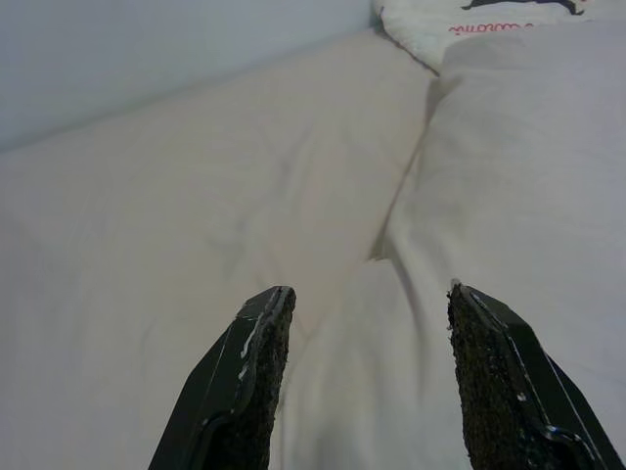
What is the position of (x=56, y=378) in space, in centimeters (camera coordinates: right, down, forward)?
(-27.3, 15.0, 41.5)

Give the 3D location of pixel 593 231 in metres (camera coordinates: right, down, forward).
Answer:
(0.189, -0.002, 0.271)

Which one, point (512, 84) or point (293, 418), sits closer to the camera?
point (293, 418)

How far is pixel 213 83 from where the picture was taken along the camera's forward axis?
2.678 feet

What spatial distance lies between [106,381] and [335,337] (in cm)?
25.5

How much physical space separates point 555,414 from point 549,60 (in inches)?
17.92

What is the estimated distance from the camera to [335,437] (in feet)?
0.89

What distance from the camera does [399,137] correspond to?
0.61 meters

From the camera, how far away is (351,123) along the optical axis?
2.151 feet

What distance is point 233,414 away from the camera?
0.07m

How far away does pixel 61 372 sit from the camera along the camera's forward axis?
0.42 metres

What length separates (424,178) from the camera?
1.310 ft

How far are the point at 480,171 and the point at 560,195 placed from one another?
0.217 feet

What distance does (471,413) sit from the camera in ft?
0.30

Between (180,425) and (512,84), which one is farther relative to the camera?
(512,84)

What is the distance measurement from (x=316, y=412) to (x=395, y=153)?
406mm

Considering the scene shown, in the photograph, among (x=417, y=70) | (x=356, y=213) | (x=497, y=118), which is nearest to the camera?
(x=497, y=118)

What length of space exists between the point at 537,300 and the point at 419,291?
7.6 cm

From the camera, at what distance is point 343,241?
1.597 feet

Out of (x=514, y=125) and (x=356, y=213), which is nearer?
(x=514, y=125)

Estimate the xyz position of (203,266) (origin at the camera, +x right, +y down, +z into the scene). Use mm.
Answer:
(-137, 39, 486)

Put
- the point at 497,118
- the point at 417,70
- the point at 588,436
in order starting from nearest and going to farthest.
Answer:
the point at 588,436 → the point at 497,118 → the point at 417,70

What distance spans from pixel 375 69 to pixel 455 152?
0.47 meters
